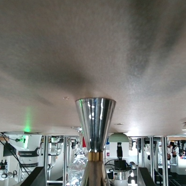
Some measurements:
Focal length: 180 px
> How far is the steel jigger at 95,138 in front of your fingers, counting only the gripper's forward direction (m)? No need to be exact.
0.01 m
